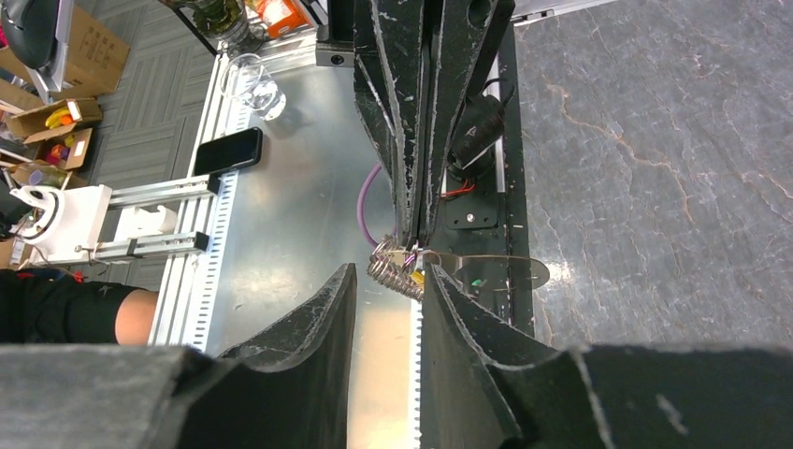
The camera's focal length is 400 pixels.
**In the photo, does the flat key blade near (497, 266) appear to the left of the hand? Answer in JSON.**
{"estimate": false}

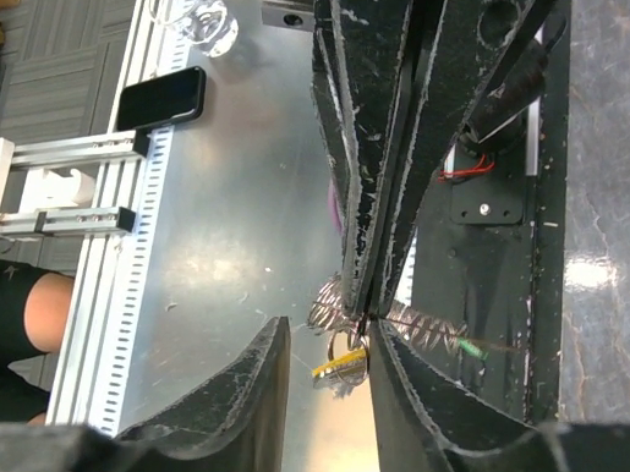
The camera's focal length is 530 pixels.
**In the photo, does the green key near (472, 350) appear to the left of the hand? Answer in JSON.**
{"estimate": false}

